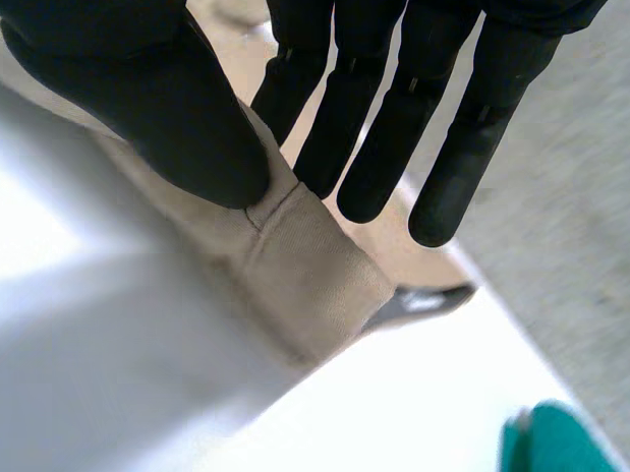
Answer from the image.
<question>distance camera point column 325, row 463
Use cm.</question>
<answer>18.9 cm.</answer>
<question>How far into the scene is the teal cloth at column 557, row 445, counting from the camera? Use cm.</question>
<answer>28.8 cm.</answer>
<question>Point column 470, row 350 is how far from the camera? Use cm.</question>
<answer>38.7 cm.</answer>
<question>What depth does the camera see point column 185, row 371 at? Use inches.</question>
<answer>6.6 in.</answer>
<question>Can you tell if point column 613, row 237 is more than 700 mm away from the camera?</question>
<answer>No.</answer>
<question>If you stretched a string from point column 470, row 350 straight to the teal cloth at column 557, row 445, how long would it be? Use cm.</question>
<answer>10.9 cm.</answer>
